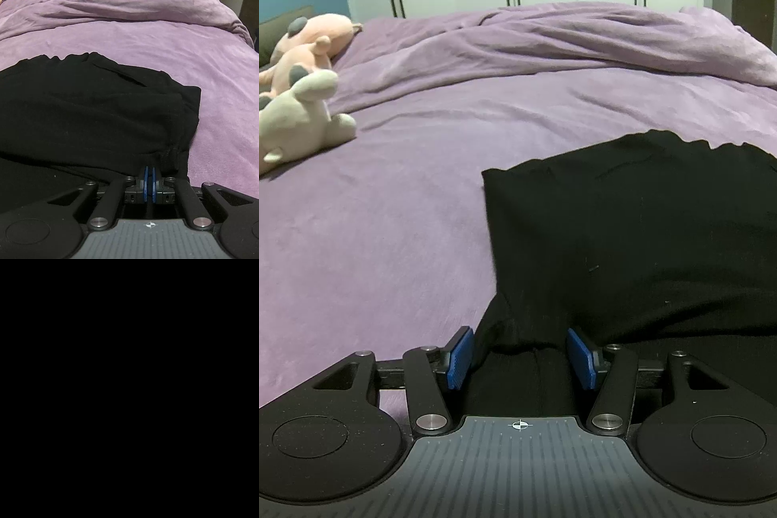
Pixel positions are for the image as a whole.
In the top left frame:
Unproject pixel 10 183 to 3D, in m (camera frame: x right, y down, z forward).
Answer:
(-0.116, 0.050, 0.134)

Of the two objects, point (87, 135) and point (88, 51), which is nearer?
point (87, 135)

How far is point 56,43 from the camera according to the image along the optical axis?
406mm

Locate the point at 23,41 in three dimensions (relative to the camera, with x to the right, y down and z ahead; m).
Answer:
(-0.377, -0.299, 0.472)

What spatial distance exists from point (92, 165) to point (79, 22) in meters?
0.652

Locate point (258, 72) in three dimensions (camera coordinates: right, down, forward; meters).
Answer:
(0.293, -0.134, 0.309)

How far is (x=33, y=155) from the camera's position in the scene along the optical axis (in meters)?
0.150

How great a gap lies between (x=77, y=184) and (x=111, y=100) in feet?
0.352

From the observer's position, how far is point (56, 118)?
0.188m

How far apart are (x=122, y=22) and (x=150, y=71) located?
18.50 inches

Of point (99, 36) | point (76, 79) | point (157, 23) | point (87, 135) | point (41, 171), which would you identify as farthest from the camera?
point (157, 23)

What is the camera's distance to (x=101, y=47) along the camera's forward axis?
36.0cm

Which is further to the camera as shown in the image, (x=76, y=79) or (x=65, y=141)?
(x=76, y=79)

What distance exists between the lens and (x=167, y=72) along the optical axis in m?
0.274

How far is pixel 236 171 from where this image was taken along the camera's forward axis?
147 millimetres

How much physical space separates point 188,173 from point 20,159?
0.165m

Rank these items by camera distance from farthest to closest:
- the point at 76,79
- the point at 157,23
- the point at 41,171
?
the point at 157,23, the point at 76,79, the point at 41,171

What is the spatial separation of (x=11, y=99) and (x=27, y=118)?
64mm

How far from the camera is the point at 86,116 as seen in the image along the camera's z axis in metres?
0.190

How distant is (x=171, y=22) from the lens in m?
0.571

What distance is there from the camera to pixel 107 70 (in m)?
0.263

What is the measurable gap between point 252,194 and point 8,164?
0.801 feet
